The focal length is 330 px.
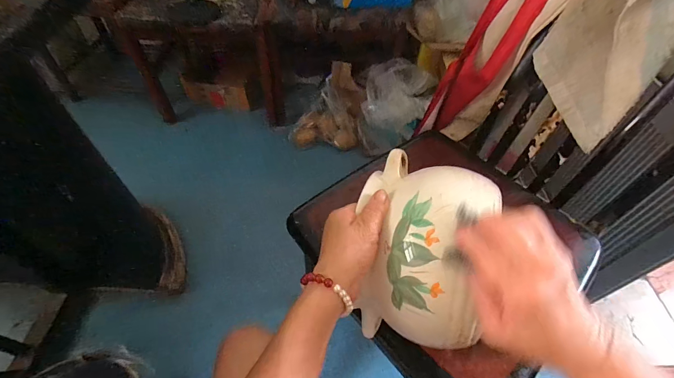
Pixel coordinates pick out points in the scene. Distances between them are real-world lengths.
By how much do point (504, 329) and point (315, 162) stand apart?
1.125 meters

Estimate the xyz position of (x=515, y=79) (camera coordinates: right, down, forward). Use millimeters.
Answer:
(295, -181, 544)

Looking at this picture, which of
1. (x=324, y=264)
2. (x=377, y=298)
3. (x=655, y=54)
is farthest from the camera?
(x=655, y=54)

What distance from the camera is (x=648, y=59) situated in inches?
15.95

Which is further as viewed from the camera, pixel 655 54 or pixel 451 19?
pixel 451 19

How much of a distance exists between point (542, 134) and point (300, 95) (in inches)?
34.96

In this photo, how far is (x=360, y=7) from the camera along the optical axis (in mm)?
1088

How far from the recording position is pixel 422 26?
1.114 meters

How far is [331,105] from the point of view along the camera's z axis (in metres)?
1.183

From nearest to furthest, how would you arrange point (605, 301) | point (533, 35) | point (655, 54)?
1. point (655, 54)
2. point (533, 35)
3. point (605, 301)

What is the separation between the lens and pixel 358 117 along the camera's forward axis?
123.9cm

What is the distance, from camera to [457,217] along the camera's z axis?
29.1 centimetres

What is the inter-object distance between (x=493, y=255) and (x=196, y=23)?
1150mm

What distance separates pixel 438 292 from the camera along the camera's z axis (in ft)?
0.954

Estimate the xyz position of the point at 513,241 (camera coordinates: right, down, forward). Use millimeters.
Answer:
(129, 39, 242)

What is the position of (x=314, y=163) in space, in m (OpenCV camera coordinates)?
(-0.090, -0.103, 1.326)

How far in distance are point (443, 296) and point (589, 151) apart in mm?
372

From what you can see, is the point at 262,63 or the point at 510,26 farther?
the point at 262,63

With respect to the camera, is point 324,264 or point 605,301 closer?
point 324,264

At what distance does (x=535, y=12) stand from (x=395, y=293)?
0.469 metres

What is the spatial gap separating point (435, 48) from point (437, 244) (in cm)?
102.2

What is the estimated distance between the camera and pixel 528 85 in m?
0.531

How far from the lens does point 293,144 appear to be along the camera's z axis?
1.306 metres
